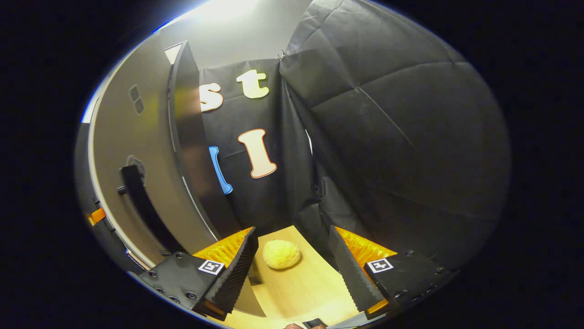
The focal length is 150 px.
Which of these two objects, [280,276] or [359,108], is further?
[280,276]

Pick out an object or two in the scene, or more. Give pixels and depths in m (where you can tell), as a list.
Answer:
- round yellowish bun [282, 254]: 0.487 m
- wooden floor [301, 288]

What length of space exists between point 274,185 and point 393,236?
2.327 ft

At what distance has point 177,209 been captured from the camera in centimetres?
23.0

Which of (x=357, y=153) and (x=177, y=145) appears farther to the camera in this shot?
(x=357, y=153)

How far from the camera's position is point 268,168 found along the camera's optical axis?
0.833 m

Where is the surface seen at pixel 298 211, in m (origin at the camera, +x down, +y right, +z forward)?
(0.336, 0.034, 0.949)

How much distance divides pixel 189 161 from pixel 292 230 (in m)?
0.713

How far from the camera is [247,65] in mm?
726

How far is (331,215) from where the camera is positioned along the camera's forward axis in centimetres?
88.5

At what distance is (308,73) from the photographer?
0.540 metres

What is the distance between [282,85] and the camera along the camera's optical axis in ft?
2.705

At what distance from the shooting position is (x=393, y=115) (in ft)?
0.939

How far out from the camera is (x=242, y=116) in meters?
0.751

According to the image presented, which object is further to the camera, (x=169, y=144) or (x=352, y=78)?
(x=352, y=78)

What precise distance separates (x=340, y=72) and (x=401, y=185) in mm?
456

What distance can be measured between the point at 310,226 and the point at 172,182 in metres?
0.917

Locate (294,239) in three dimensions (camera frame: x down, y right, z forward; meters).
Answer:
(0.436, 0.010, 0.707)
